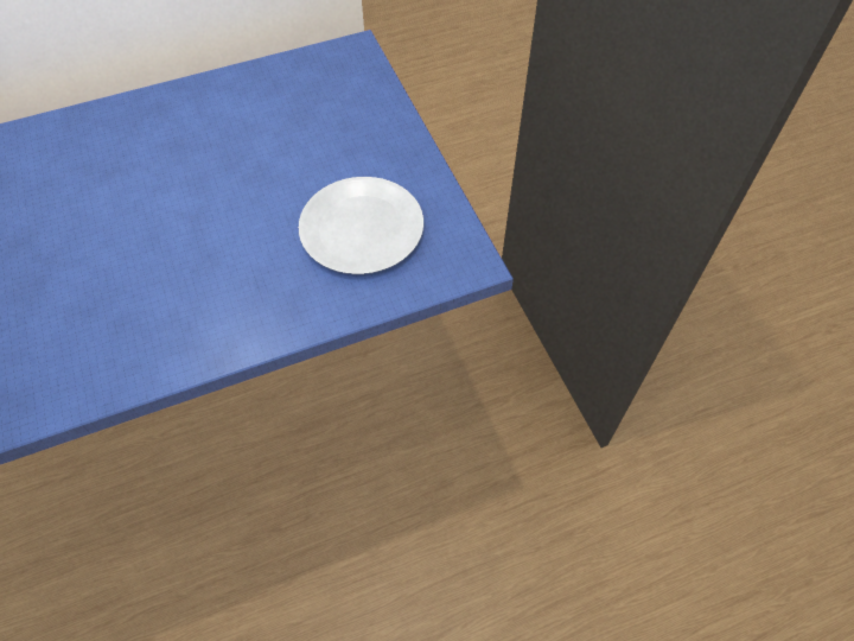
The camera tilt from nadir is 32 deg.
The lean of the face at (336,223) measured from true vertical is 90 deg.
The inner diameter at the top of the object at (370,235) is 170 mm.
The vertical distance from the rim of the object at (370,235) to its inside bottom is 11 mm.
